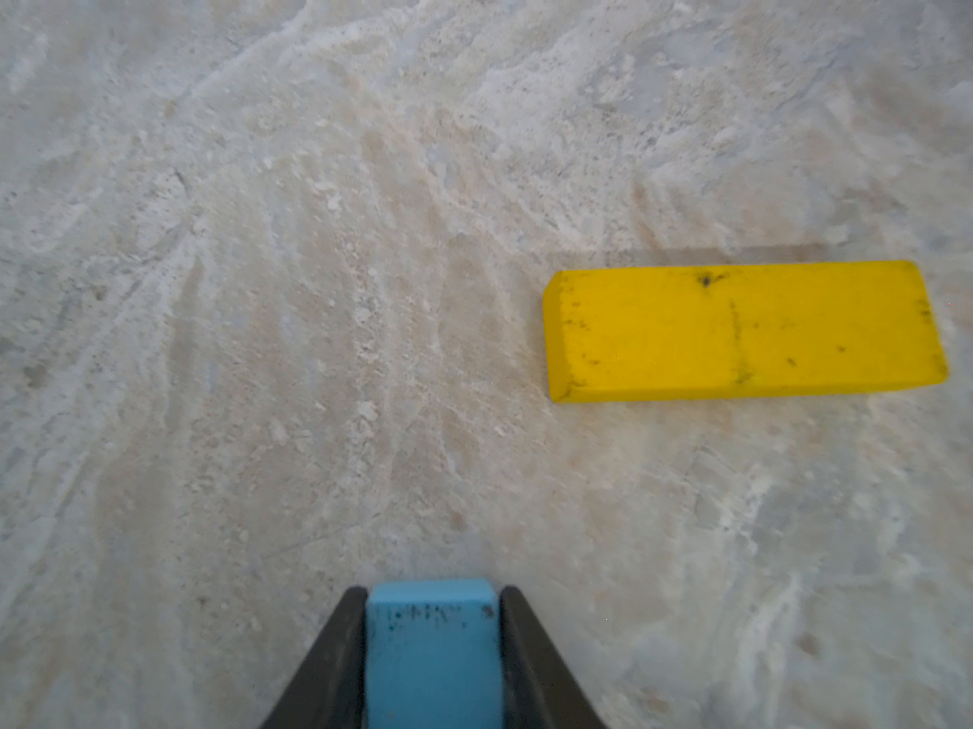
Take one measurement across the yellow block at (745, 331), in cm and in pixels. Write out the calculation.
Actual span: about 3.0 cm
Edges: (743, 265), (747, 396)
Apparent span = sqrt((747 - 743)^2 + (396 - 265)^2) = 131 px
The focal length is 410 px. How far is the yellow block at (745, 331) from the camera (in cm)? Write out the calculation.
Depth = focal length * actual span / apparent span = 410 * 3.0 / 131 = 9.4 cm
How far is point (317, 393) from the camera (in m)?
0.110
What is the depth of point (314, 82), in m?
0.130
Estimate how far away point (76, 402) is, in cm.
11.0
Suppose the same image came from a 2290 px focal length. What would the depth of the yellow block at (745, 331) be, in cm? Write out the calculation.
Depth = focal length * actual span / apparent span = 2290 * 3.0 / 131 = 52.4 cm
